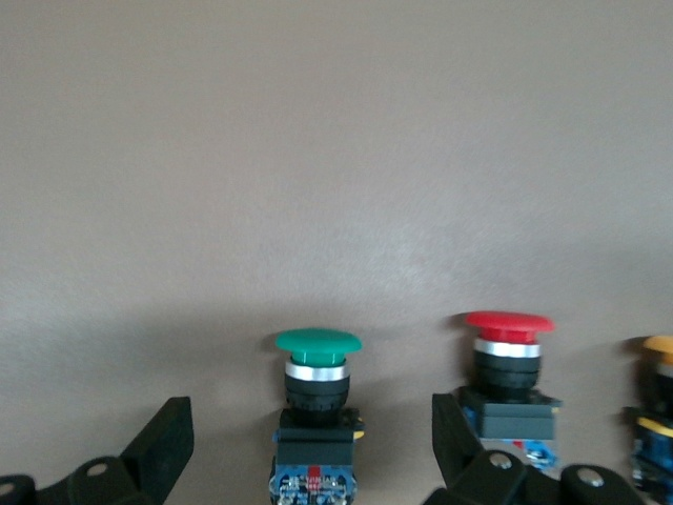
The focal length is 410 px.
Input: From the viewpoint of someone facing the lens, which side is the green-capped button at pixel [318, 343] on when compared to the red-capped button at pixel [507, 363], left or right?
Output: Right
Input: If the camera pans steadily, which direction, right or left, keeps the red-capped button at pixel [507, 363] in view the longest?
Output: Right
